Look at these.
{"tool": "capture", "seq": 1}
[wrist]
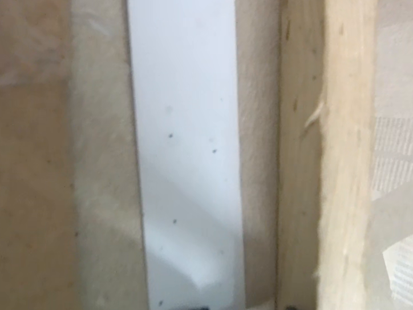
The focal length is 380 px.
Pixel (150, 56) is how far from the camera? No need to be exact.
It's 9 centimeters away.
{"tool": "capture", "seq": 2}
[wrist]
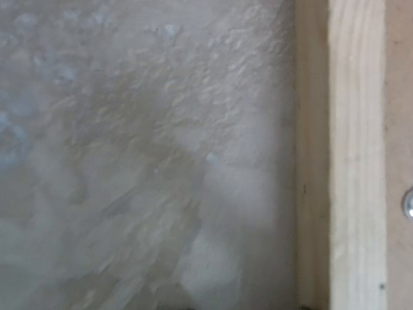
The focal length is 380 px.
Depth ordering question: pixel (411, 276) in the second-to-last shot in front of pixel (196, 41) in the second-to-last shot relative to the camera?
Nope.
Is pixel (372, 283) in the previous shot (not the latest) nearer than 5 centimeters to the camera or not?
Nope.
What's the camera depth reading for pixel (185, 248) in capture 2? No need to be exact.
Maybe 10 centimeters.
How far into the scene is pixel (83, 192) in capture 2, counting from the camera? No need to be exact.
10 centimeters.
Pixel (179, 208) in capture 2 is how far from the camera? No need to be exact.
That's 10 centimeters.
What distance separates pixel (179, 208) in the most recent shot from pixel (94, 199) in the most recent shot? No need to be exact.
2 centimeters or so.
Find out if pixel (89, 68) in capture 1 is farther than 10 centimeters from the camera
Nope.
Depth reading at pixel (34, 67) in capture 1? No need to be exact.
Pixel (34, 67) in capture 1 sits about 8 centimeters away.
